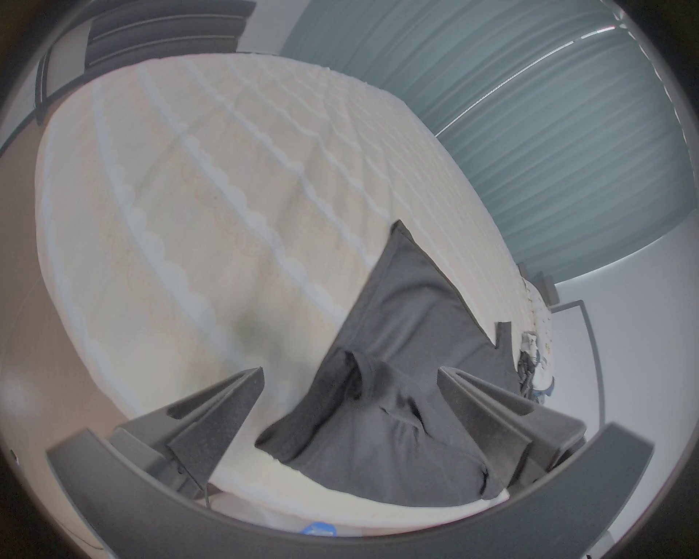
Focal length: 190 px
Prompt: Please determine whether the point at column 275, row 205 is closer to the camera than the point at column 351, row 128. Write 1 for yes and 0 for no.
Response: 1

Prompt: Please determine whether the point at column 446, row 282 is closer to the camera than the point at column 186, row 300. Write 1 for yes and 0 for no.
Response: 0

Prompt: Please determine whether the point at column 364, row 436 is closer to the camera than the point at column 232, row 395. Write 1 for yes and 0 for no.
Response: 0

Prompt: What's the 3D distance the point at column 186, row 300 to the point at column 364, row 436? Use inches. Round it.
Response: 7

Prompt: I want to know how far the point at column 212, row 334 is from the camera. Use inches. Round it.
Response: 4

